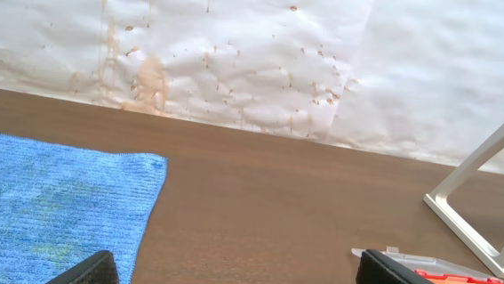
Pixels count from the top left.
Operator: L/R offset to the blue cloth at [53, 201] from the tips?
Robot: Left 217 mm.
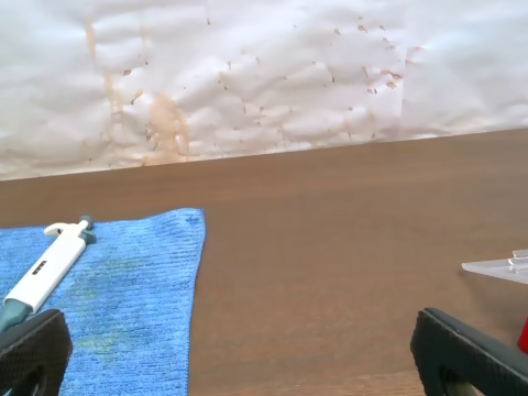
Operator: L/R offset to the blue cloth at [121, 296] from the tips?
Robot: Left 120 mm.
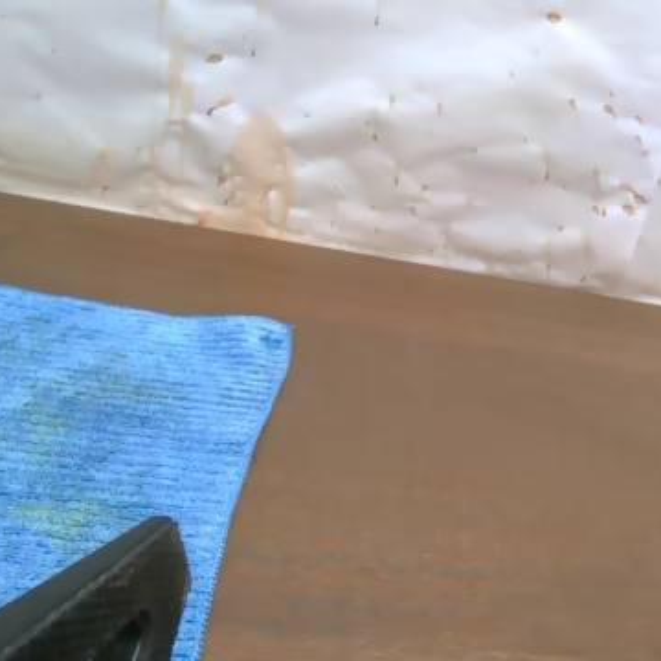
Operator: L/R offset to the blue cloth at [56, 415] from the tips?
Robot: Left 217 mm.
